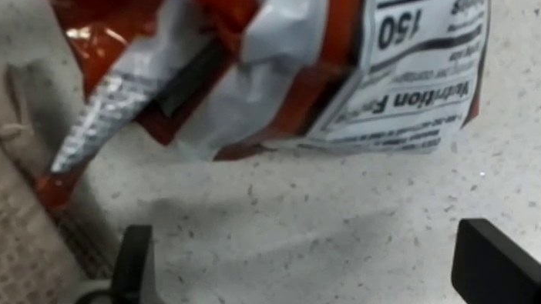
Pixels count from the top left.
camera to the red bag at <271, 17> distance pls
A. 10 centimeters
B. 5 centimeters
A

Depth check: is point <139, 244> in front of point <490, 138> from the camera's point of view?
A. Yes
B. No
A

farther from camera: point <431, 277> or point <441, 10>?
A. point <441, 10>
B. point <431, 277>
B

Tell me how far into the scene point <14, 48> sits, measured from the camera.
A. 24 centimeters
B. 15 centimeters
B

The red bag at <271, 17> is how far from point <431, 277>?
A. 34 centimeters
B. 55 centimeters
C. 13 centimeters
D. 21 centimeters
C

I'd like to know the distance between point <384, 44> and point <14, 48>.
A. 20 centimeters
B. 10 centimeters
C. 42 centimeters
B

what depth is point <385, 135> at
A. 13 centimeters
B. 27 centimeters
A

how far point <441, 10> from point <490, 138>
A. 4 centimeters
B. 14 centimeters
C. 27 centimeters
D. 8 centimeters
D

